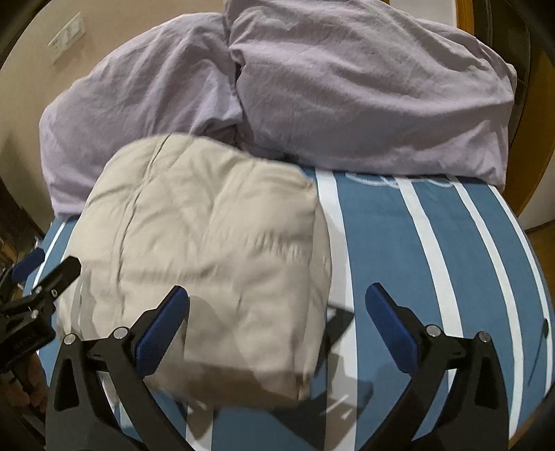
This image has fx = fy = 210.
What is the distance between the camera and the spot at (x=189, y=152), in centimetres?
The camera sees the spot at (x=189, y=152) at a depth of 18.0 cm.
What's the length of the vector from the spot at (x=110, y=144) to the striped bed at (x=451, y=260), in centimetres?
A straight line from the spot at (x=110, y=144) to the striped bed at (x=451, y=260) would be 55.9 cm long.
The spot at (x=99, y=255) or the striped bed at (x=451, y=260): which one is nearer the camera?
Between the spot at (x=99, y=255) and the striped bed at (x=451, y=260), the one more in the foreground is the spot at (x=99, y=255).
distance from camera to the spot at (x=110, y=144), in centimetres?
By my estimate, the spot at (x=110, y=144) is 27.6 cm from the camera.
